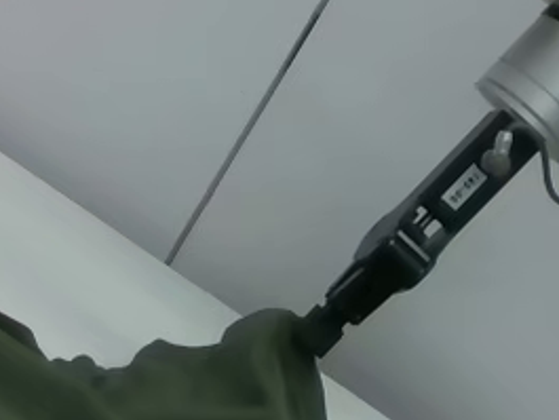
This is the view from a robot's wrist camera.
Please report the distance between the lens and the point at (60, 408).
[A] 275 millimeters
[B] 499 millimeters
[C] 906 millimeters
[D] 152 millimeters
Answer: [B] 499 millimeters
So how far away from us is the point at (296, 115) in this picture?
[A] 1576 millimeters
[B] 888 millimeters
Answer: [B] 888 millimeters
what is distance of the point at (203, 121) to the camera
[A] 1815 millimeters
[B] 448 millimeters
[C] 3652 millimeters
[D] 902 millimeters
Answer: [D] 902 millimeters
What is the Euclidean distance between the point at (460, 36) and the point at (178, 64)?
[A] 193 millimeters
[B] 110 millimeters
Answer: [A] 193 millimeters
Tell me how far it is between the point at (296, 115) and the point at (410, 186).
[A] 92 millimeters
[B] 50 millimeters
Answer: [A] 92 millimeters
